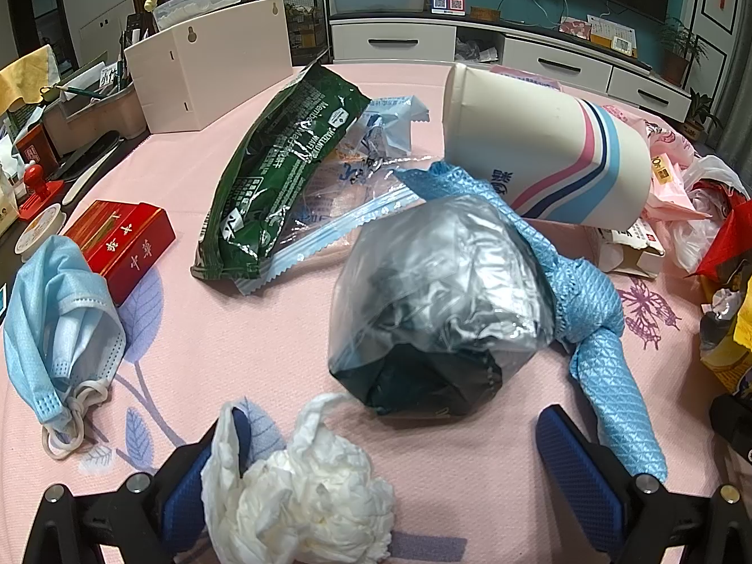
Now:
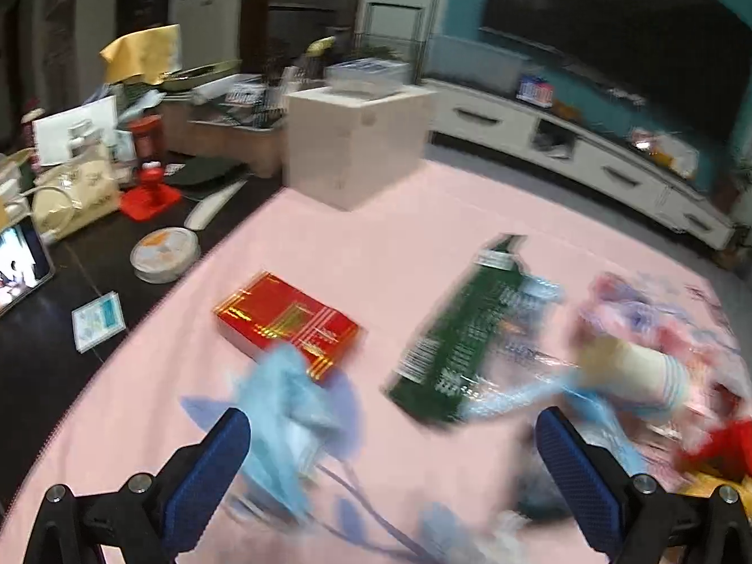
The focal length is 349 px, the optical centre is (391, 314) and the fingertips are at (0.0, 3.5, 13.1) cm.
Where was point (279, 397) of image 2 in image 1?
[39, 291]
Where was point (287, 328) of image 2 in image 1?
[98, 238]
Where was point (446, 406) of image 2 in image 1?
[244, 258]
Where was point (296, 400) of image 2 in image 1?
[62, 291]
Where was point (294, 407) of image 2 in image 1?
[60, 300]
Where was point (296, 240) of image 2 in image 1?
[145, 171]
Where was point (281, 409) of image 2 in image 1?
[42, 304]
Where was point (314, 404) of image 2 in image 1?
[75, 288]
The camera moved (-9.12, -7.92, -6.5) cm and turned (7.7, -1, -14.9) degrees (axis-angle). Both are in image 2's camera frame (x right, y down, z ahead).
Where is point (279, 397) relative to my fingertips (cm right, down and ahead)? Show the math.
Same point in image 1: (39, 291)
Lens distortion: too large to triangulate
Depth ≈ 16.0 cm
Right of the camera ≈ -5.5 cm
Down from the camera ≈ 4.0 cm
From the fingertips = (right, down, depth) − fingertips = (-5.5, 4.0, 16.0) − (0.0, 3.5, 13.1) = (-5.5, 0.5, 2.9) cm
If I closed now, would that point be between the fingertips? no
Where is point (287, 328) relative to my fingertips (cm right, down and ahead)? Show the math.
Same point in image 1: (98, 238)
Lens distortion: too large to triangulate
Depth ≈ 22.5 cm
Right of the camera ≈ -6.9 cm
Down from the camera ≈ 1.0 cm
From the fingertips = (right, down, depth) − fingertips = (-6.9, 1.0, 22.5) − (0.0, 3.5, 13.1) = (-6.9, -2.5, 9.4) cm
If I closed now, would that point be between the fingertips? no
